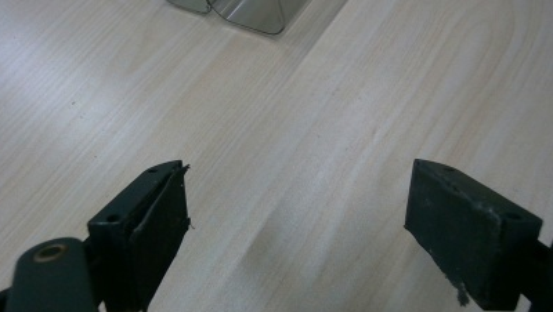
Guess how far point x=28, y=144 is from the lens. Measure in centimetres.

20 centimetres

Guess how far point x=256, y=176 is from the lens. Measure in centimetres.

15 centimetres

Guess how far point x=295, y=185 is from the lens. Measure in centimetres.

14 centimetres

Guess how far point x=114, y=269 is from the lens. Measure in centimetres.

7 centimetres

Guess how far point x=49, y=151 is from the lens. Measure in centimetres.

19 centimetres

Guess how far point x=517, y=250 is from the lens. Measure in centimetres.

6 centimetres

